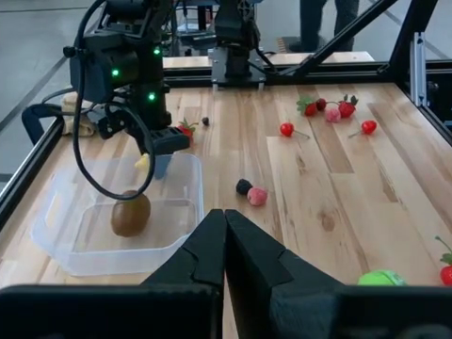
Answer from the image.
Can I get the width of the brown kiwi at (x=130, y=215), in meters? ~0.052 meters
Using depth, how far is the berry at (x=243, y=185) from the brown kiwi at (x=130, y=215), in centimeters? ~17.2 centimeters
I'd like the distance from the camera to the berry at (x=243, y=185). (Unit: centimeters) ~46.2 centimeters
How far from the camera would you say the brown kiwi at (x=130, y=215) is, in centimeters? ~40.7 centimeters
